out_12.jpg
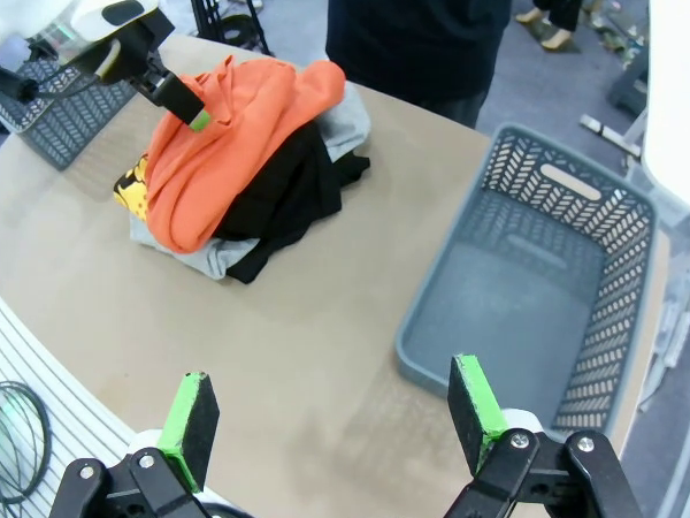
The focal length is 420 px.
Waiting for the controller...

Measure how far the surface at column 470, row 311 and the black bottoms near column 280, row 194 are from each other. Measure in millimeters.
262
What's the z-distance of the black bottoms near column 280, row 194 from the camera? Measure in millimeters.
473
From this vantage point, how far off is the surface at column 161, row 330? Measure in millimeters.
485
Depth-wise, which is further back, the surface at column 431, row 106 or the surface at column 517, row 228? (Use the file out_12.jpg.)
surface at column 431, row 106
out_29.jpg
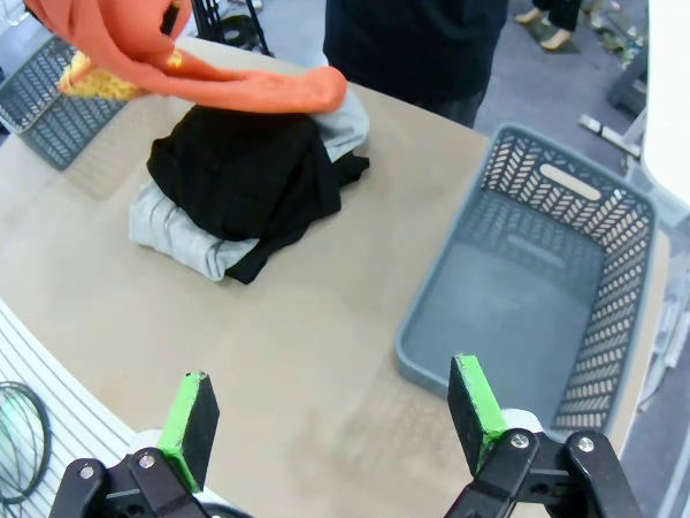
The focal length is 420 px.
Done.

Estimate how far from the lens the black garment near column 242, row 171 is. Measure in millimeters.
444
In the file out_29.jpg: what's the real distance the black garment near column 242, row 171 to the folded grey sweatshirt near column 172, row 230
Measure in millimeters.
122
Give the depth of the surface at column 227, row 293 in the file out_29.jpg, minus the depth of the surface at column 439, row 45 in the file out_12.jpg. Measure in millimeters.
-130
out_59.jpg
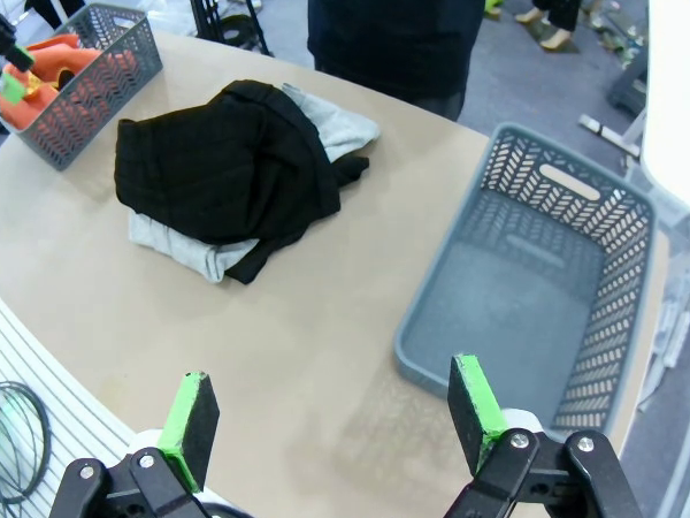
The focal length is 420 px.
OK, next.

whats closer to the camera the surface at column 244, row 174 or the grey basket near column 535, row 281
surface at column 244, row 174
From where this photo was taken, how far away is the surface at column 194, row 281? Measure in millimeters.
510
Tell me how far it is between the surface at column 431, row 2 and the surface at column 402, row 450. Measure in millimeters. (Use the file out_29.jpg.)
625
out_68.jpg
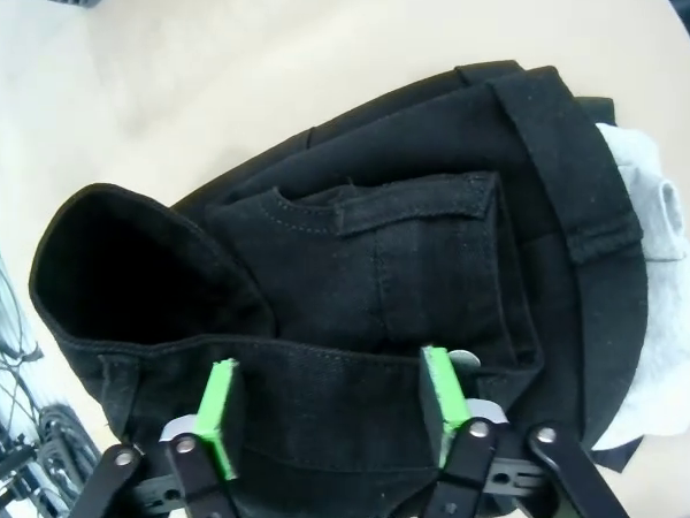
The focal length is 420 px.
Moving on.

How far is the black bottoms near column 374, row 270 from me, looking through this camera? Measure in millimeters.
146
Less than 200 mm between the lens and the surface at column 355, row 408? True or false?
true
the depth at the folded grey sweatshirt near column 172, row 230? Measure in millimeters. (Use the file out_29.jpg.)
485
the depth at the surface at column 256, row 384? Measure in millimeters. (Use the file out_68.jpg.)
138
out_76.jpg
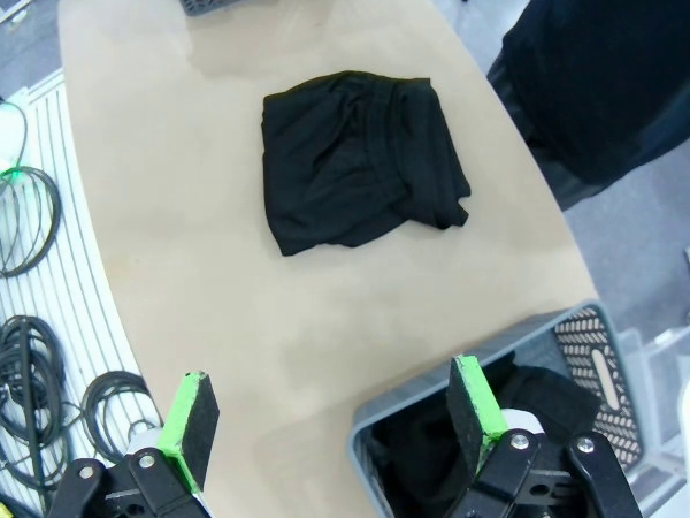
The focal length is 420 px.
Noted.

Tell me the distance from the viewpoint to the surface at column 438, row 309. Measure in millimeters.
504
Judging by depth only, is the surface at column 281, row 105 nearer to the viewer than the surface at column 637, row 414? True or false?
false
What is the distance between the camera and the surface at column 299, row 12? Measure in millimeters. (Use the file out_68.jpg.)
226
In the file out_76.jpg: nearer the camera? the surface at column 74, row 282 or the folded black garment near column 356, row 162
folded black garment near column 356, row 162
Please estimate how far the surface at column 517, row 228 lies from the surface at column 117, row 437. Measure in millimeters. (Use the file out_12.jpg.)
676
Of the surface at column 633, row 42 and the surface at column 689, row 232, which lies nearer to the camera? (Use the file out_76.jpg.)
surface at column 633, row 42
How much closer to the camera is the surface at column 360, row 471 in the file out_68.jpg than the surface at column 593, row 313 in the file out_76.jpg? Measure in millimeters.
258
